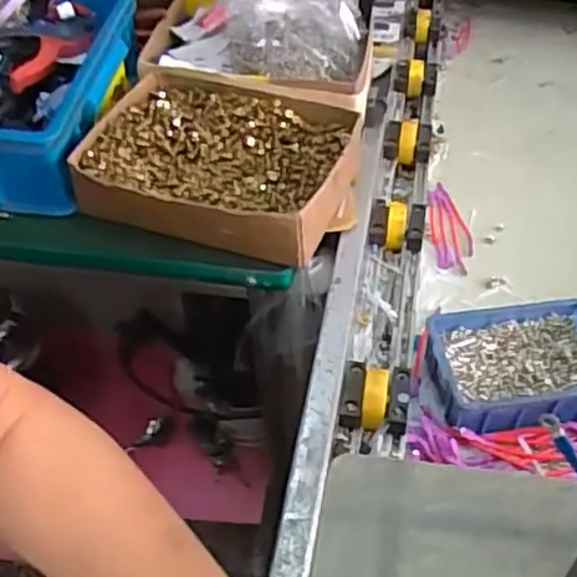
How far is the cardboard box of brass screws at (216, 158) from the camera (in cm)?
65.0
